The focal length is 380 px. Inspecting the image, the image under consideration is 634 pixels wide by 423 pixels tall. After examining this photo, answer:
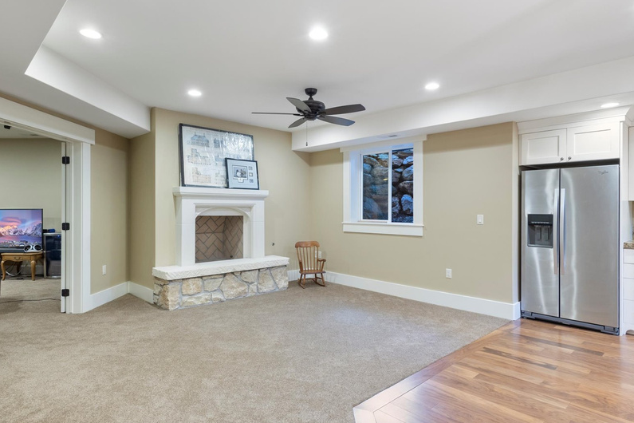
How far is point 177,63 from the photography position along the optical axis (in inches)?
133

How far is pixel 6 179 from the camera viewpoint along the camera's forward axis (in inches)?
272

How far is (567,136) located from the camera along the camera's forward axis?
4116mm

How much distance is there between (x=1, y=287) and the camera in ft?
18.8

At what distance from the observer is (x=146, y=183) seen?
4991 mm

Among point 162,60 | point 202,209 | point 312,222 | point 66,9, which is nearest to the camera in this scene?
point 66,9

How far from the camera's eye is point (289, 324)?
13.4 ft

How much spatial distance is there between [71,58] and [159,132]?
162 cm

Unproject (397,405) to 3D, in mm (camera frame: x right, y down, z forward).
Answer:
(509, 1234, 2409)

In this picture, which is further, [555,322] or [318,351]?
[555,322]

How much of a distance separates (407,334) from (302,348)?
3.65 feet

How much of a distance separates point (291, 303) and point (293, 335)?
48.6 inches

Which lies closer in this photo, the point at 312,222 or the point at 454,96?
the point at 454,96

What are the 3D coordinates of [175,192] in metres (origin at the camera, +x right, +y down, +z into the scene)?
(-1.85, -0.24, 4.92)

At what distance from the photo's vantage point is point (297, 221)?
650 cm

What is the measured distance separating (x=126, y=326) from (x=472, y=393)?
3.34 metres

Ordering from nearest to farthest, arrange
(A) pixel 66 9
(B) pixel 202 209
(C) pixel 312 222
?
(A) pixel 66 9, (B) pixel 202 209, (C) pixel 312 222

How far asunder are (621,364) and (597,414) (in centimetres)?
107

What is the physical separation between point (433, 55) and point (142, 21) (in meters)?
2.29

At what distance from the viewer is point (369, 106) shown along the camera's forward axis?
4.85m

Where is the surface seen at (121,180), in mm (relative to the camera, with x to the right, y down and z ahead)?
(-2741, -429, 5262)

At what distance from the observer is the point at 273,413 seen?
7.51 feet

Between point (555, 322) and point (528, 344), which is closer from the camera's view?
point (528, 344)
